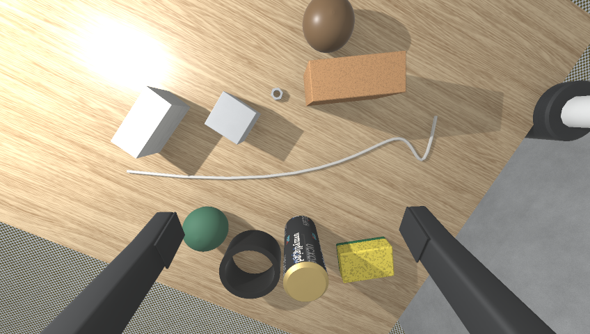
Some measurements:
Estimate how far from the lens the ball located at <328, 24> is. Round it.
about 10 inches
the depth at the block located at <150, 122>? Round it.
about 11 inches
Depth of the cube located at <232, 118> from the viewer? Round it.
about 12 inches
